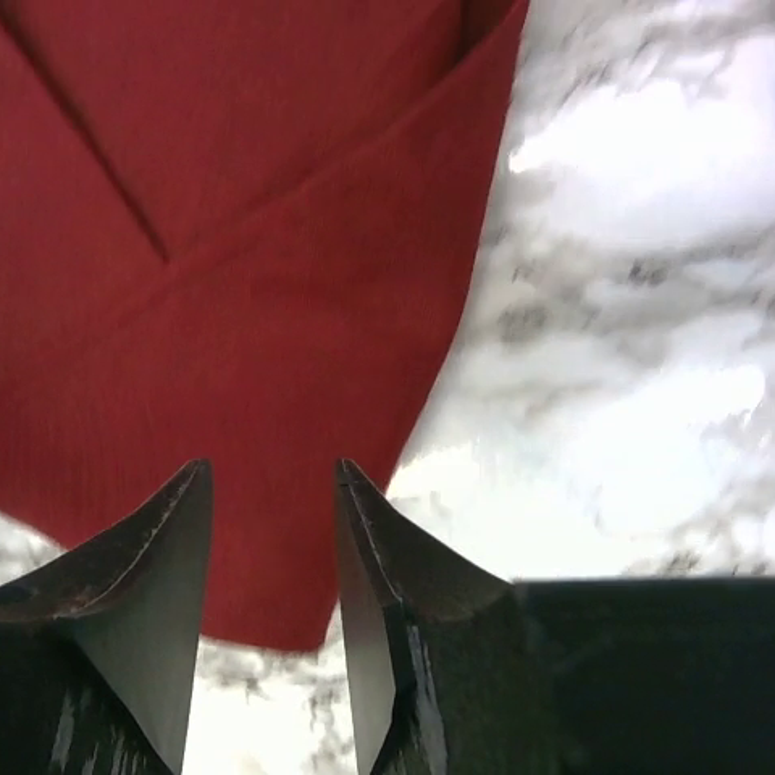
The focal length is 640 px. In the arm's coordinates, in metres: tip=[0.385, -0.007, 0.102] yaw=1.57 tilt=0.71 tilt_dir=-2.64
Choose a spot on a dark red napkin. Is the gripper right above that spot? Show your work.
Dark red napkin: pixel (197, 217)
Where the gripper would land: (360, 397)
Gap right in the picture ≈ -0.064 m
Gap up in the picture ≈ 0.060 m
Picture right, in the arm's axes = (cos(yaw), sin(yaw)) = (cos(1.57), sin(1.57)) = (0.001, 1.000)
Picture up, in the arm's axes = (-sin(yaw), cos(yaw)) = (-1.000, 0.001)
Move = gap right × picture right + gap up × picture up = -0.064 × (0.001, 1.000) + 0.060 × (-1.000, 0.001) = (-0.060, -0.064) m
New position = tip + move = (0.385, -0.007) + (-0.060, -0.064) = (0.325, -0.071) m
Length of the move = √((-0.060)² + (-0.064)²) = 0.088 m
Lined up (within 0.02 m)? 0.088 ≥ 0.02, so no
